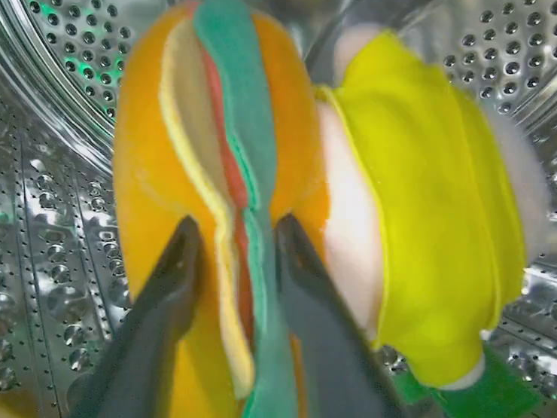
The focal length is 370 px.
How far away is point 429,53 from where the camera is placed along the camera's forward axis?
31.6cm

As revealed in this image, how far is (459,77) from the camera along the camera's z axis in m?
0.320

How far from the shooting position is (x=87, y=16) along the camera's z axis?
0.299m

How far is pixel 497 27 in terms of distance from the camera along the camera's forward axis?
292 millimetres

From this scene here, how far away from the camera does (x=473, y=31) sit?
300 mm

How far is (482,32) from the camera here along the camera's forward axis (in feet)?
0.981

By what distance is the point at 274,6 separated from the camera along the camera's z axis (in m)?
0.303

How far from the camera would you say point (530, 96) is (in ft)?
1.031

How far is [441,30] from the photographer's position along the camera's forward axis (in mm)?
307
